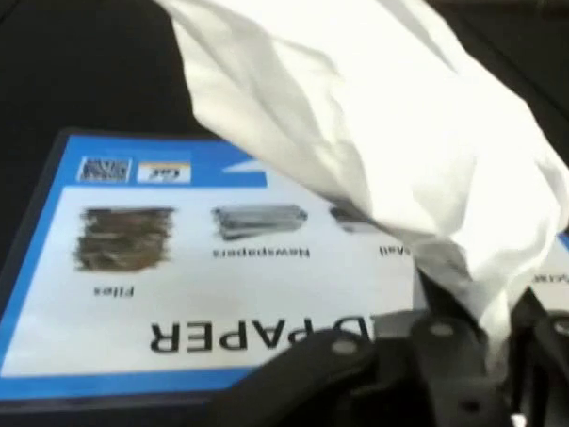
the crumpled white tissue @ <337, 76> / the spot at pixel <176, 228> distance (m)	0.241
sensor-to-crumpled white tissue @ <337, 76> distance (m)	0.128
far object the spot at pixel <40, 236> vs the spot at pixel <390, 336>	spot at pixel <40, 236>
